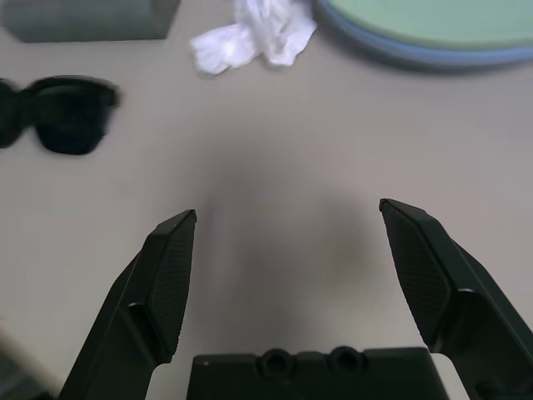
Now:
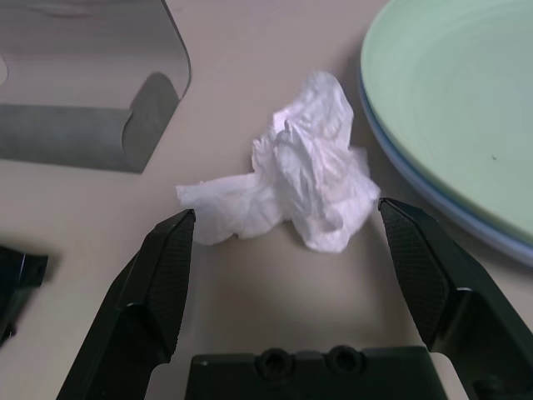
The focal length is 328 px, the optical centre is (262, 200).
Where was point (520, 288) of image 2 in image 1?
[385, 87]
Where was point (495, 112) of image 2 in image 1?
out of view
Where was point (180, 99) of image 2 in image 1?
out of view
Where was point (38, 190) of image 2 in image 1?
[99, 63]
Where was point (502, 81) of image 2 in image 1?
out of view
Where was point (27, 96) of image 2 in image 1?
out of view
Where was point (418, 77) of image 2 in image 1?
out of view
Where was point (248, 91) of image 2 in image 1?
out of view
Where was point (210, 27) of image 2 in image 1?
out of view
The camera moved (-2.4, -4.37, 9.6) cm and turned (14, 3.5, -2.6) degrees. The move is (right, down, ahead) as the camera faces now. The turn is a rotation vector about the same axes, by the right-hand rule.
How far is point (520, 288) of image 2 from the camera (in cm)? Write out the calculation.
Same point in image 1: (385, 87)
Lens distortion: small
Without the rotation = (385, 87) rotated by (-14, -3.5, 2.6) degrees = (360, 177)
Parallax in x = 360 − 520 = -160 px
Pixels from centre = 360 − 262 = 98 px
Depth = (focal length × move right − pixels from centre × move ahead) / parallax = (328 × (-2.4) − 98 × 9.6) / (-160) = (-787.2 − 940.8) / (-160) = -1728 / (-160) = 10.8 cm
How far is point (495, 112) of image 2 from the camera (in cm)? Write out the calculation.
Same point in image 1: out of view, so can't triangulate
Depth ≈ 14.3 cm
